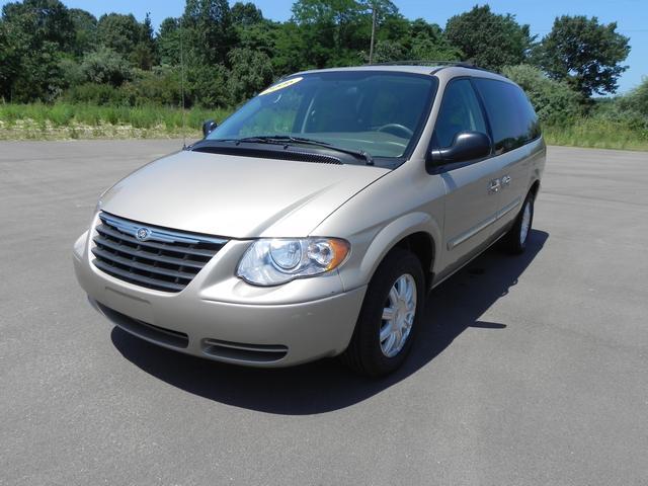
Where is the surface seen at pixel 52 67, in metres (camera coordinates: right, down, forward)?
(-21.21, -13.70, 42.38)

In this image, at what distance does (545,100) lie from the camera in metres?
40.3

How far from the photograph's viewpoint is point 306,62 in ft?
216

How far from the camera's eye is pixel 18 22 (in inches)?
2004

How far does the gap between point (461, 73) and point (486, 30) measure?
7890cm

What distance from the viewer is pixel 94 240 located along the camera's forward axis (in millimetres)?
3041

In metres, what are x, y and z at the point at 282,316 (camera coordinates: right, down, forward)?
(-0.19, 0.33, 2.47)

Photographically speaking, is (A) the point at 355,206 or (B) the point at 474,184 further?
(B) the point at 474,184

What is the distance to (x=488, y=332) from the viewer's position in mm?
3879

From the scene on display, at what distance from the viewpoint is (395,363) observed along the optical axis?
10.4 feet

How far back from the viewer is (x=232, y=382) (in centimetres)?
307

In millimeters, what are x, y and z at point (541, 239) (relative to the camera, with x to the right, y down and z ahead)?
(2705, -44, 6766)

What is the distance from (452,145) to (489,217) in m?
1.10

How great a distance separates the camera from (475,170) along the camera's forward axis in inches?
156

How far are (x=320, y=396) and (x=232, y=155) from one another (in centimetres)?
160

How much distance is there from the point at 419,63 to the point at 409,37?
66.5m

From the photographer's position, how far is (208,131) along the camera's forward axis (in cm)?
456

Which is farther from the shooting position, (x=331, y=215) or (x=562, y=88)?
(x=562, y=88)

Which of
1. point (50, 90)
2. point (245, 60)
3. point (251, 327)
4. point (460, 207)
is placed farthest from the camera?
point (245, 60)

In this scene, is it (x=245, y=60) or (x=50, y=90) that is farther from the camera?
(x=245, y=60)

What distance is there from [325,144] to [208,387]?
1.63m

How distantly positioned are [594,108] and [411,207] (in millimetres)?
62716

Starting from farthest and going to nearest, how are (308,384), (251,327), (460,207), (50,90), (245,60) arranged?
(245,60) → (50,90) → (460,207) → (308,384) → (251,327)
